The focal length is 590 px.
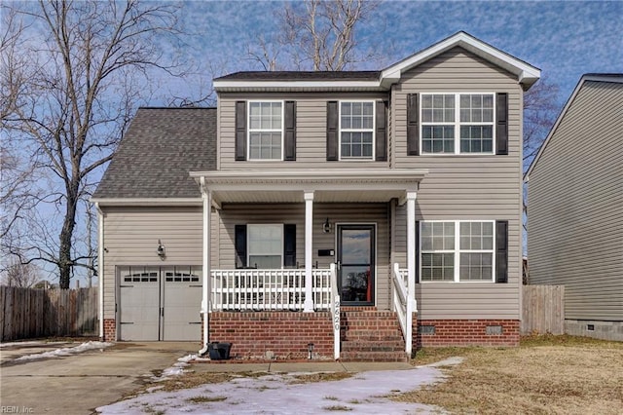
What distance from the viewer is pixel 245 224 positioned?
13883 millimetres

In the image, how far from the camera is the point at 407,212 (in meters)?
12.4

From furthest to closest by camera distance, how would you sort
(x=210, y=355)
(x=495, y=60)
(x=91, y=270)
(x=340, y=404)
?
(x=91, y=270)
(x=495, y=60)
(x=210, y=355)
(x=340, y=404)

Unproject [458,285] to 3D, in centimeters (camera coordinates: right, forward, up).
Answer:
(322, 1295, -172)

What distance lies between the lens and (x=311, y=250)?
11773 mm

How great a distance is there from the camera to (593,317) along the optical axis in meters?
16.2

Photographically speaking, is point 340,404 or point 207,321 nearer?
point 340,404

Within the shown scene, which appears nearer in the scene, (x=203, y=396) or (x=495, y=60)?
(x=203, y=396)

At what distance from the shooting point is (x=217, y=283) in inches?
509

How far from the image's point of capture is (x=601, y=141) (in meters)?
16.3

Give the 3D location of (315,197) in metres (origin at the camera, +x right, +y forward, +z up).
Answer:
(0.10, 13.25, 0.23)

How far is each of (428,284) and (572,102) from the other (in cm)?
896

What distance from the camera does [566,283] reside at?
18.4 m

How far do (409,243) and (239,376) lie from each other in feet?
14.8

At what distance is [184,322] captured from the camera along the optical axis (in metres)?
15.2

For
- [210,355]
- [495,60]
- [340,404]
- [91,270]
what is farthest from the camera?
[91,270]

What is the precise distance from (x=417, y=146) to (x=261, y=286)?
4.67 m

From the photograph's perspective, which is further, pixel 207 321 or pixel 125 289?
pixel 125 289

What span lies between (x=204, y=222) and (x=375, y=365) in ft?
14.3

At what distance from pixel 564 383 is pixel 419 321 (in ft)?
15.6

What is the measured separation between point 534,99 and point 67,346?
2429cm

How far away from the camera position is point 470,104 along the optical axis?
43.3 ft

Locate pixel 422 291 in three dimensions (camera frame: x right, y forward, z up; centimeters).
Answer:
(245, 1296, -185)
